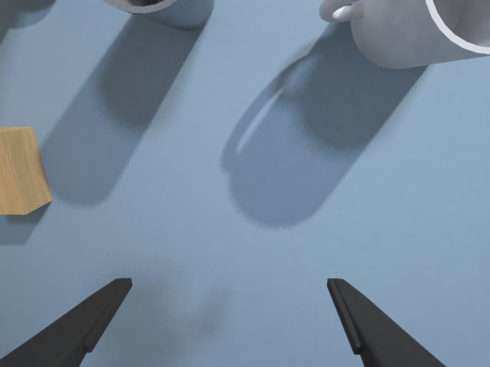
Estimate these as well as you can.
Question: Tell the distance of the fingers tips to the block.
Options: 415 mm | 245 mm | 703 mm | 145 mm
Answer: 245 mm

